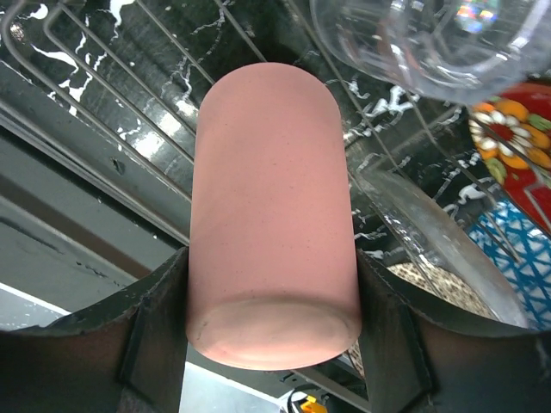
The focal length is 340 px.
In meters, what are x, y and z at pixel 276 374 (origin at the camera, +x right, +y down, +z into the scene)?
(-0.003, 0.209, 0.426)

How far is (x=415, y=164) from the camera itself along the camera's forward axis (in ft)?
0.914

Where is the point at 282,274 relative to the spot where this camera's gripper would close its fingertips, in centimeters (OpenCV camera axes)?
(0.3, 0.0, -4.7)

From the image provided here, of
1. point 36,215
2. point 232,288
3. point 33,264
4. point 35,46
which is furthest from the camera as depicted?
point 33,264

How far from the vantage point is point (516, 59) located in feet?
0.402

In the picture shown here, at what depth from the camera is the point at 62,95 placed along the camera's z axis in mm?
207

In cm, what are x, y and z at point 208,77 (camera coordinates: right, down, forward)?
(-4.5, -8.5, 21.4)

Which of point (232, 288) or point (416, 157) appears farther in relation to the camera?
point (416, 157)

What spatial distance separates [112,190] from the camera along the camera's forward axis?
0.251m

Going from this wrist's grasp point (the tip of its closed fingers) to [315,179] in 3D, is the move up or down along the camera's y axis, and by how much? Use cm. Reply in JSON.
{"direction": "up", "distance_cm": 3.1}

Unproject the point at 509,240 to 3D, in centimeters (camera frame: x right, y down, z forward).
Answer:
(20.3, 2.7, 29.4)

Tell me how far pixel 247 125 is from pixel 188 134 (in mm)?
115

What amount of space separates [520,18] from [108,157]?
0.237 meters

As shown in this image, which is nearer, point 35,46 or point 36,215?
point 35,46

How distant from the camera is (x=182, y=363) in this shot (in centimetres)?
11.2

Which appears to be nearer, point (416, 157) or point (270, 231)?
point (270, 231)

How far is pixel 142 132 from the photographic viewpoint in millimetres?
228

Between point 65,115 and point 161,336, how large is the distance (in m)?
0.188

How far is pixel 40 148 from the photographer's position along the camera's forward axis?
22.6 cm

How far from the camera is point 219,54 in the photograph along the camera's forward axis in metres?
0.208

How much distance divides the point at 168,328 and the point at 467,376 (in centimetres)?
7.6

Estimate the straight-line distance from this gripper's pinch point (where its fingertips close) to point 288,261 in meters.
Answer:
0.045

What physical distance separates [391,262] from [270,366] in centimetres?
23.5

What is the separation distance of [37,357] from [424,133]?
274mm

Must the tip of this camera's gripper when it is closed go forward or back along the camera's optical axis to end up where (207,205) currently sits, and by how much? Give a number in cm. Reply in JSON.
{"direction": "back", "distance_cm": 2.5}

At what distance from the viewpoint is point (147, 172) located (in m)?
0.247

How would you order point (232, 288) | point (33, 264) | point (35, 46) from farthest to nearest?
point (33, 264), point (35, 46), point (232, 288)
